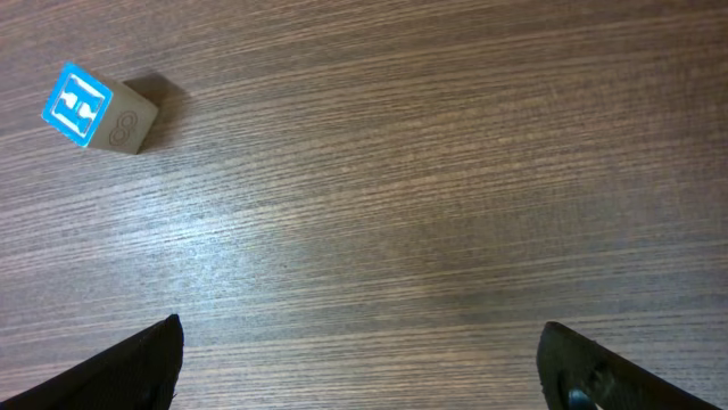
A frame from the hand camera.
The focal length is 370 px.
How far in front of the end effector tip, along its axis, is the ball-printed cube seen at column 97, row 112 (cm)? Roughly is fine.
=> About 10 cm, forward only.
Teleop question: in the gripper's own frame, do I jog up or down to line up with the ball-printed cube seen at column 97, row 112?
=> Move up.
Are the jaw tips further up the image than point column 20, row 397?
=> Yes.
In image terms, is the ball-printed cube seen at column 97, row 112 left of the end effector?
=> Yes
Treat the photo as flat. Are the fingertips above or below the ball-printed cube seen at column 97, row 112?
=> In the photo, the fingertips are below the ball-printed cube seen at column 97, row 112.
